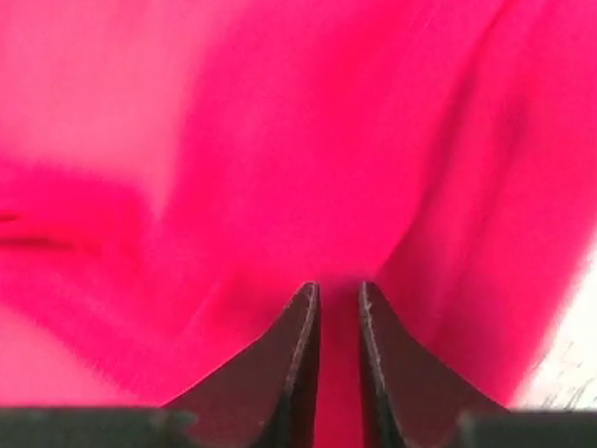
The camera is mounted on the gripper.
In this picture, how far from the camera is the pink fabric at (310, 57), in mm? 157
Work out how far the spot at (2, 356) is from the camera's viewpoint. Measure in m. 0.203
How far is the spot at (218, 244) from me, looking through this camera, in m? 0.172
